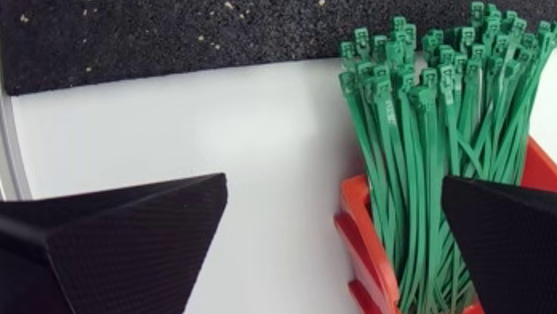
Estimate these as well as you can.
Q: Quick one: depth of point (x=293, y=255)? Use mm.
A: 298
Q: Next, the distance between point (x=143, y=148) and point (x=293, y=255). Use mm.
A: 146
Q: Compared with point (x=279, y=88), is point (x=468, y=213) farther from the camera?
A: No
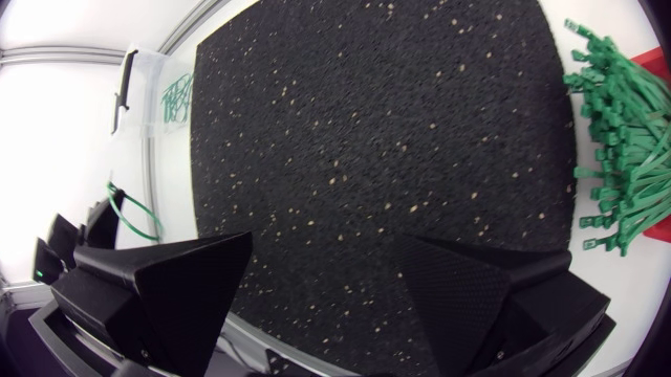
Q: Quick one: depth of point (x=375, y=159)? Use mm.
A: 229
Q: Next, the distance between point (x=375, y=159) and point (x=134, y=244). Use mm.
A: 834
Q: Compared with point (x=200, y=326), is point (x=363, y=157) farther from the camera?
A: Yes
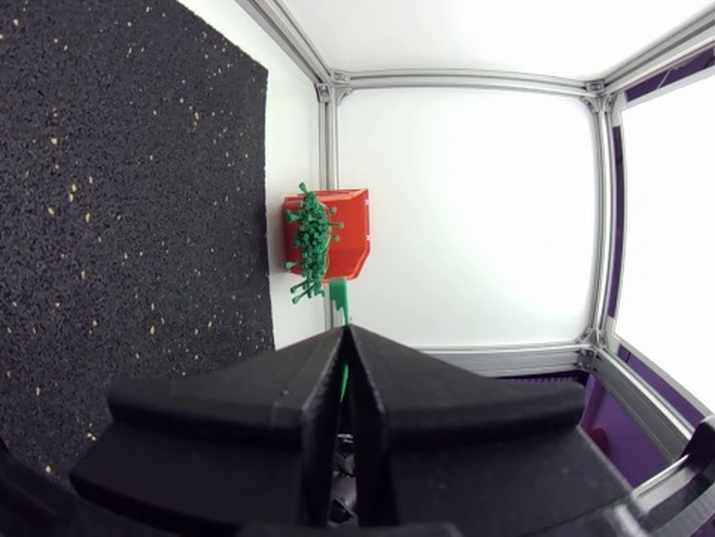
Q: Quick one: depth of point (x=601, y=396)? Use mm.
A: 2054
Q: Next, the distance between point (x=575, y=211) and point (x=218, y=334). Use mm.
A: 867
Q: Compared with point (x=465, y=157), is point (x=218, y=334) farther from the camera?
A: No
